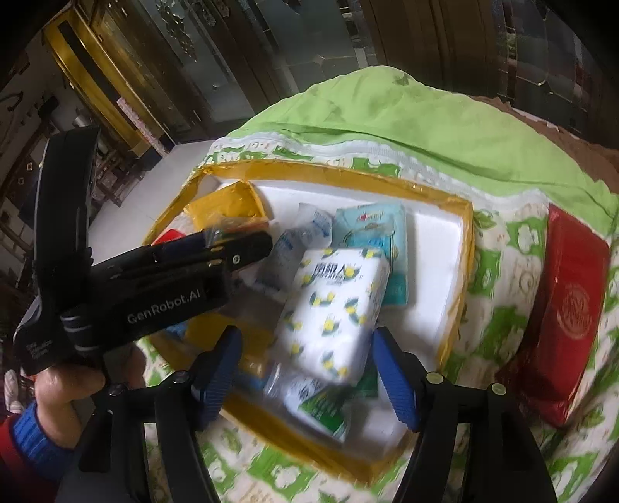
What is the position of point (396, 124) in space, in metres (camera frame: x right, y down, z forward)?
(0.090, -0.142, 0.193)

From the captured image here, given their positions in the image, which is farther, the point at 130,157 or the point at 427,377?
the point at 130,157

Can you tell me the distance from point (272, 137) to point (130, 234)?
182.5 cm

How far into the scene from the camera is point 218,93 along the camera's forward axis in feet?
3.703

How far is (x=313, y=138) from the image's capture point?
0.219 metres

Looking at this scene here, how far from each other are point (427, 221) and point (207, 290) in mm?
159

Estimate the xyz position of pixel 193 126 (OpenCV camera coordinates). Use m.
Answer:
(-0.971, -1.213, 1.627)

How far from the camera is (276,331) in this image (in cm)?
13.5

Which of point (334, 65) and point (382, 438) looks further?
point (334, 65)

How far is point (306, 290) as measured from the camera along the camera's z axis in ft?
0.444

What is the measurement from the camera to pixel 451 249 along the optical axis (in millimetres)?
150

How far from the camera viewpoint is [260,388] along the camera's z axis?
15.1 centimetres

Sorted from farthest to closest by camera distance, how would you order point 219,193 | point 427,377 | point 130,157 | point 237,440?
point 130,157
point 219,193
point 237,440
point 427,377

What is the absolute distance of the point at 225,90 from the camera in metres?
1.082

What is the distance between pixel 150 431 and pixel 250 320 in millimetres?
168

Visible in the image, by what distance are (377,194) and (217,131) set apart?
1.833 metres

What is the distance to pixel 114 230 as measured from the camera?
1.694 m
